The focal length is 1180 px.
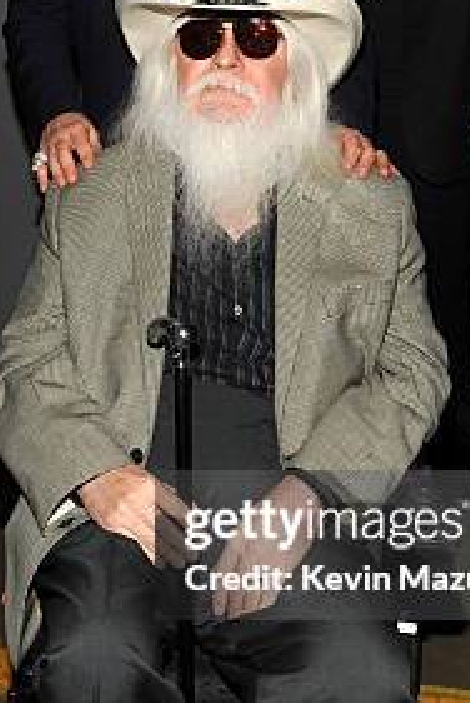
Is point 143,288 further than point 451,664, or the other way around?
point 451,664

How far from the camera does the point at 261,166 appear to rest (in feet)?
7.19

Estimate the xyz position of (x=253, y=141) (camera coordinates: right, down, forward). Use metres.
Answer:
(0.04, -0.39, 2.18)

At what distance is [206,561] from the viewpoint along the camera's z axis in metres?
2.06

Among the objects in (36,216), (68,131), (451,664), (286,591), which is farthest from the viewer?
(36,216)

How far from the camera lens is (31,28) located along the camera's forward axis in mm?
2727

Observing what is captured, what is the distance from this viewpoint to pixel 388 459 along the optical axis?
212cm

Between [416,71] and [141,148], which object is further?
[416,71]

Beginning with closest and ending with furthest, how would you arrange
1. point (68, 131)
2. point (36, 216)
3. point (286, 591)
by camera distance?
point (286, 591), point (68, 131), point (36, 216)

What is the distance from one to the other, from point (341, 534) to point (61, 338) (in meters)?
0.63

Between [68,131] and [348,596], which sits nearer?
[348,596]

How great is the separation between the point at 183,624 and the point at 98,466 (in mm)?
325

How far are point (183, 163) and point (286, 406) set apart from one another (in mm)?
493

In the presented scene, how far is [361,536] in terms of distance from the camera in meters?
2.09

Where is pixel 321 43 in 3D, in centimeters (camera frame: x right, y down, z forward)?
(17, -62, 233)

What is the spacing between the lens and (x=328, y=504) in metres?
2.06

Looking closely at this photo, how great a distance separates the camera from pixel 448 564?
3366mm

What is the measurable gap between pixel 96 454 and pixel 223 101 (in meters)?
0.68

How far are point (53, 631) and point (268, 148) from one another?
3.08ft

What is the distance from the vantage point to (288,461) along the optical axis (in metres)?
2.18

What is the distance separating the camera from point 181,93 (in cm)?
219

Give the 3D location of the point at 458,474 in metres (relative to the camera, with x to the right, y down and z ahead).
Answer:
(0.70, 0.38, 3.66)

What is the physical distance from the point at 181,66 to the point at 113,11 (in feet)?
1.92
